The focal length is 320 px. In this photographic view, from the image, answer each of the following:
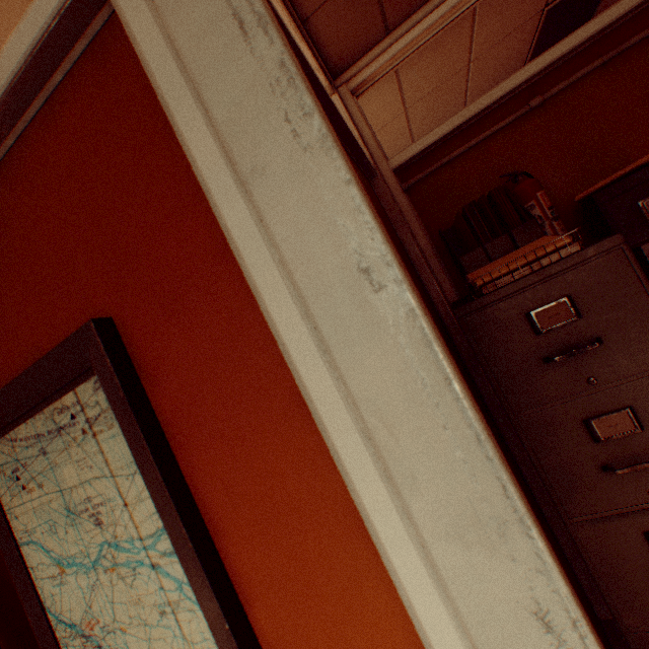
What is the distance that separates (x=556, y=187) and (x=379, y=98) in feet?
4.64

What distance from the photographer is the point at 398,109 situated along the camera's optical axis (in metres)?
2.64

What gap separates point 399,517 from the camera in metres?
0.47

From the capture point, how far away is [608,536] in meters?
1.26

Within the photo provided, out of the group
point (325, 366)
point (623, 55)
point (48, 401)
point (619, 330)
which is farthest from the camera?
point (623, 55)

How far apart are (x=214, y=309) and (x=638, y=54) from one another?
2390 millimetres

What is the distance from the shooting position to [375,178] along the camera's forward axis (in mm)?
1960

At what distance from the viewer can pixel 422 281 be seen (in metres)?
1.92

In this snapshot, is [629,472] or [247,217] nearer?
[247,217]

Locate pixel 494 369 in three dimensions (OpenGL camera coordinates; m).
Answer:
(0.70, -0.19, -1.33)

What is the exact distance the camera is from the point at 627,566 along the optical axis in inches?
49.1

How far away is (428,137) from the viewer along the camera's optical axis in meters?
1.91

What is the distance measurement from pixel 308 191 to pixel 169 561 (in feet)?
2.68

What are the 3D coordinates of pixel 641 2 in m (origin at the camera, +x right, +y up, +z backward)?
(1.49, 1.52, -1.53)

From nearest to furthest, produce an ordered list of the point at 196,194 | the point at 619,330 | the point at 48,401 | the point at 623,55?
the point at 196,194
the point at 48,401
the point at 619,330
the point at 623,55

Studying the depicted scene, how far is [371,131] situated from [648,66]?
137 centimetres

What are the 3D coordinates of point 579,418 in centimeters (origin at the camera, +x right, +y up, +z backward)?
(98, -36, -125)

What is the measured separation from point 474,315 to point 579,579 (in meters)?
1.73

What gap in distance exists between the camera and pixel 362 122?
2.02 metres

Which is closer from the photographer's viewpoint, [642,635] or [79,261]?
[79,261]

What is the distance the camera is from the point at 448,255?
2.00 meters

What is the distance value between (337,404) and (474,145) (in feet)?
6.50
